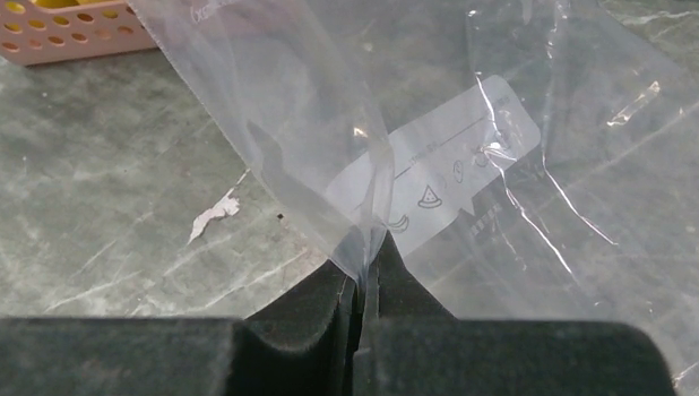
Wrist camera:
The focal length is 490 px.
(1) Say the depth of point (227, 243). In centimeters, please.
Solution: 26.7 cm.
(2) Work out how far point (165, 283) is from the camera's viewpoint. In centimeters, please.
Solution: 26.6 cm.
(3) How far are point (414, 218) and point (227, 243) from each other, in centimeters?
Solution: 10.0 cm.
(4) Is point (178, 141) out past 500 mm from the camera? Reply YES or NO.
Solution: NO.
